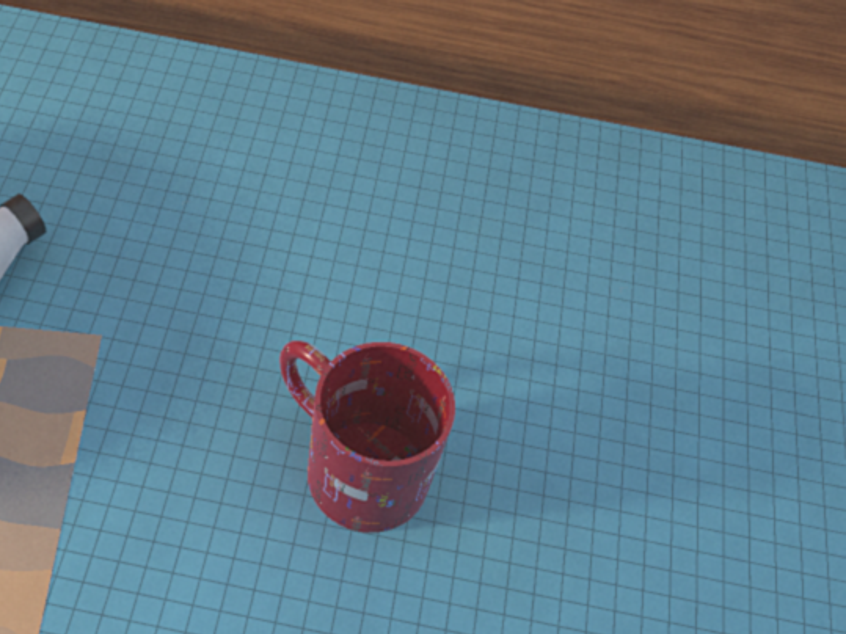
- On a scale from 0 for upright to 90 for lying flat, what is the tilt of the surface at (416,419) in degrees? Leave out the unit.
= 0
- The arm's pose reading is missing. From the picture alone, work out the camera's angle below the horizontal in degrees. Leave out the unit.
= 56
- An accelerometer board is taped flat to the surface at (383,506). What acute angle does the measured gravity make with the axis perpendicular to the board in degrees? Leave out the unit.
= 90
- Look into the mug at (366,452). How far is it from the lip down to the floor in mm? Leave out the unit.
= 89
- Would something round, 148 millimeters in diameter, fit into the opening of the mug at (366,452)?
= No
